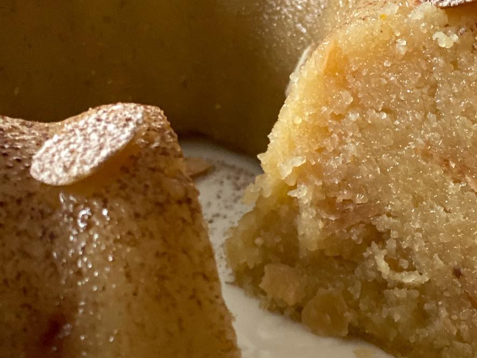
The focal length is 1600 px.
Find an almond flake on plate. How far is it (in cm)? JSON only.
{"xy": [87, 144], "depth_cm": 21.4}
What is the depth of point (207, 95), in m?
0.320
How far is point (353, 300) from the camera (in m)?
0.280
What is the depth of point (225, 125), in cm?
32.2
